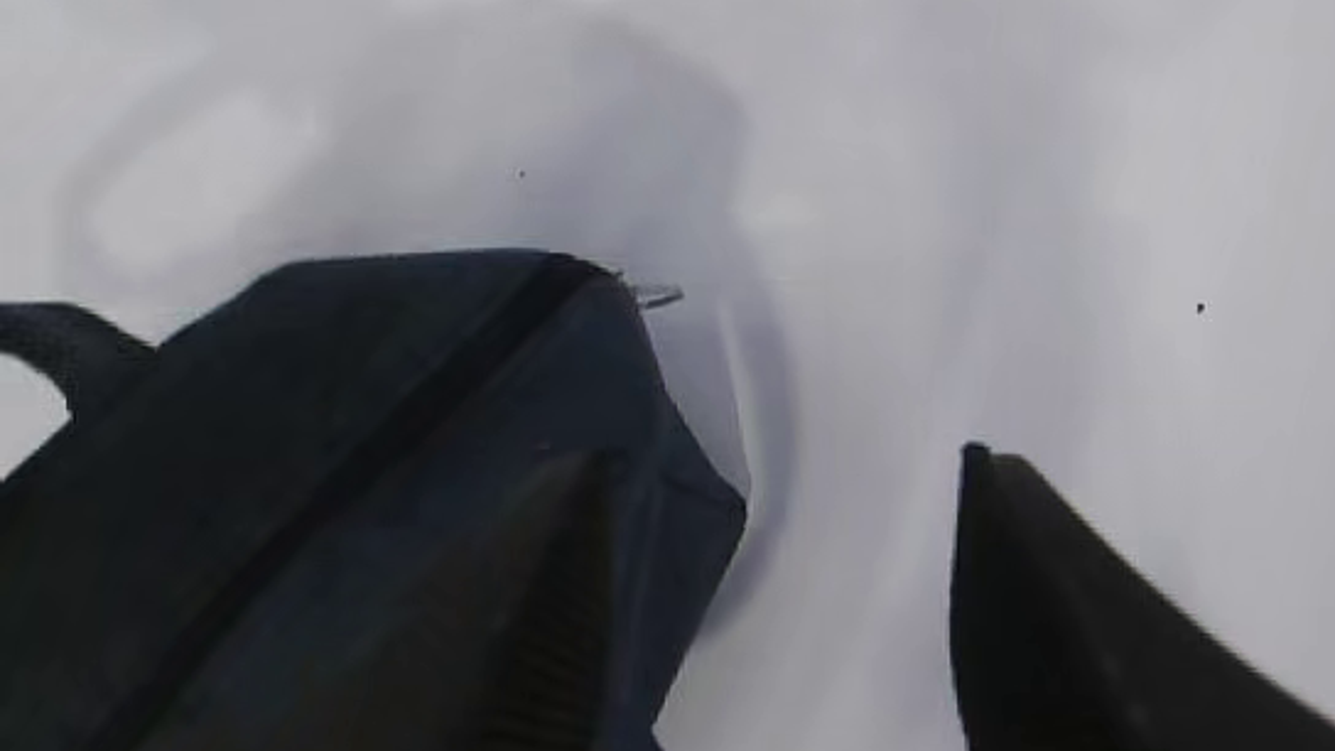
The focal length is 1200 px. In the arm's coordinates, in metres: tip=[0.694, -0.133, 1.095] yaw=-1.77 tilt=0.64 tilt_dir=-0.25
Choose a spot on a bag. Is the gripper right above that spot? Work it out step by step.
Bag: at (494, 533)
Where the gripper would land: (730, 543)
Offset right in the image ≈ -0.025 m
Offset up in the image ≈ 0.000 m
Image right, in the arm's axes = (cos(yaw), sin(yaw)) = (cos(-1.77), sin(-1.77)) = (-0.198, -0.980)
Image up, in the arm's axes = (-sin(yaw), cos(yaw)) = (0.980, -0.198)
Move = offset right × image right + offset up × image up = -0.025 × (-0.198, -0.980) + 0.000 × (0.980, -0.198) = (0.005, 0.025) m
New position = tip + move = (0.694, -0.133) + (0.005, 0.025) = (0.699, -0.108) m
Length of the move = √(0.005² + 0.025²) = 0.025 m
Lined up (within 0.02 m)? 0.025 ≥ 0.02, so no
